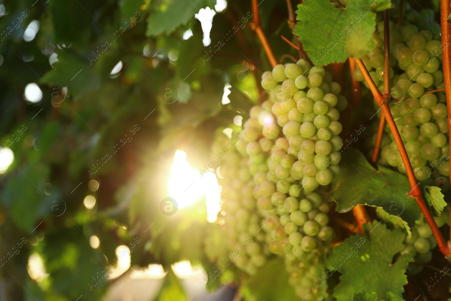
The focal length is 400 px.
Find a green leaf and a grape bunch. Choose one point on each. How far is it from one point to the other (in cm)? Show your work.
Green leaf: at (373, 188), depth ~ 38.2 cm
Grape bunch: at (305, 122), depth ~ 38.2 cm
Gap in the image plane ~ 9.0 cm
Depth gap = 38.2 - 38.2 = 0.0 cm
Distance = sqrt(gap in the image plane**2 + depth gap**2) = sqrt(9.0**2 + 0.0**2) = 9.0 cm
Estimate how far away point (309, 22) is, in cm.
35.7
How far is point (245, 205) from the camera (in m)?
0.485
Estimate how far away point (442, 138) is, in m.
0.365
